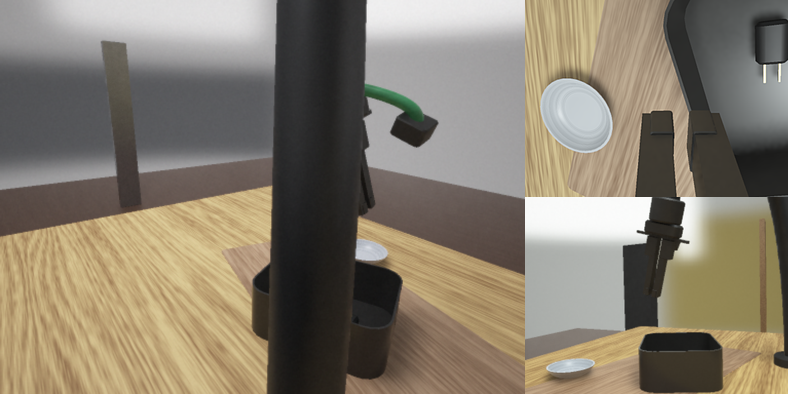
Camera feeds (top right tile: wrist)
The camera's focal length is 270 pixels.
How far from the camera would you say the plug at [772, 43] is? Measure in centimetres. 23.4cm
Is the bowl at [576, 115] nearer to the point the photo was taken from than the point at [771, 8]? no
The point at [677, 40] vs the point at [637, 41]: is the first one nearer the camera? yes
What's the length of the vector from the bowl at [576, 115] to the plug at [772, 43]? Measure in centimetres. 24.3cm
What's the distance to the point at [658, 62] from the camera position? Measure in centimetres. 29.4cm
Say the depth of the point at [764, 149]. Measure in centimetres. 28.9cm
